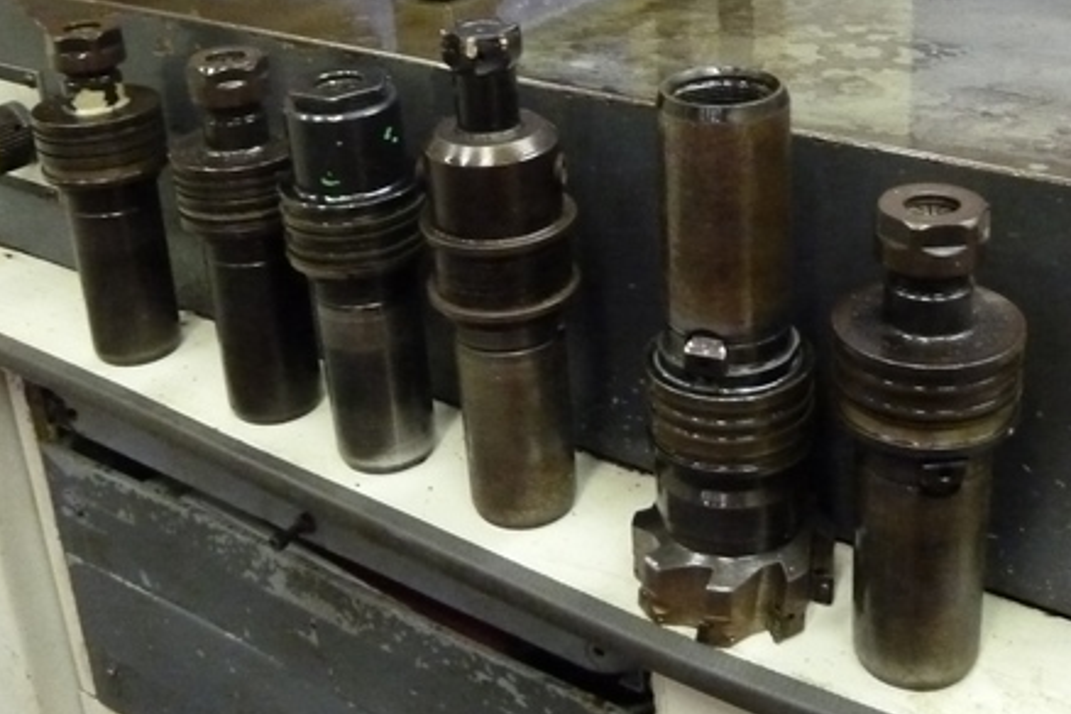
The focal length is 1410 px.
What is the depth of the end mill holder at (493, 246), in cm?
75.7
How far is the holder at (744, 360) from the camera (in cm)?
68.6
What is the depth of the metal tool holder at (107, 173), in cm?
95.9
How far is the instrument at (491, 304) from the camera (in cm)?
75.7
